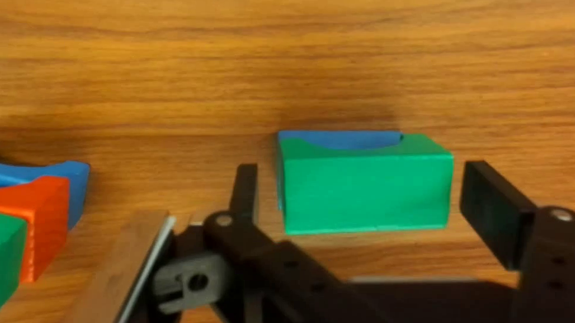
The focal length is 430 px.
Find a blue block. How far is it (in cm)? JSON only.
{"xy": [349, 139], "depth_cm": 18.4}
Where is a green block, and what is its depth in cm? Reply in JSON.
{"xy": [366, 195], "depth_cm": 15.6}
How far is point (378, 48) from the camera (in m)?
0.19
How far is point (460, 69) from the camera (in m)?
0.19
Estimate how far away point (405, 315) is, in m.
0.09
